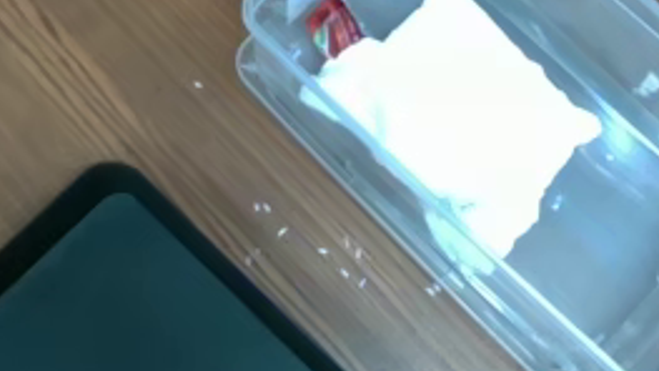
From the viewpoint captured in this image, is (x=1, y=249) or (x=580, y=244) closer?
(x=1, y=249)

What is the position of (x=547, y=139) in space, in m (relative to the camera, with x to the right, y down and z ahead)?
(0.143, -0.031, 0.542)

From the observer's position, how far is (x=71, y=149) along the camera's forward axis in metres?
0.527

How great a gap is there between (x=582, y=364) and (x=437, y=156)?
152 mm

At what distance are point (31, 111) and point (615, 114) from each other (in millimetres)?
395

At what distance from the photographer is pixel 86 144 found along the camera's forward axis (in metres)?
0.528

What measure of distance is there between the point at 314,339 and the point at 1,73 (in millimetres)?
271

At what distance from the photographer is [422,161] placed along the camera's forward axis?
1.704 ft

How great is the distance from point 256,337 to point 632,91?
0.979ft

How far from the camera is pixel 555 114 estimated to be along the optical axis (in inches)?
21.51

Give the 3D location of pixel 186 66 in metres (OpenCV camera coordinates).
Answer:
(-0.098, -0.081, 0.550)

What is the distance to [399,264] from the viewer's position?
531mm

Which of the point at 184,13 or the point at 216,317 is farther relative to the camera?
the point at 184,13

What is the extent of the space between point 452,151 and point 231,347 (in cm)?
18.5

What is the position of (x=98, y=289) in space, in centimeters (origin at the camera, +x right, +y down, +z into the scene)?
(-14.3, 6.4, 50.4)

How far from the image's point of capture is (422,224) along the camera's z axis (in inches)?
20.36

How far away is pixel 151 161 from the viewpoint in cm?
53.0

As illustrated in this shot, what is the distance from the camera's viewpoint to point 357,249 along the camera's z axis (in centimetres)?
53.0

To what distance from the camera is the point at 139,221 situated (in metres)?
0.518

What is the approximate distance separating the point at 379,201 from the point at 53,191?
0.210 m
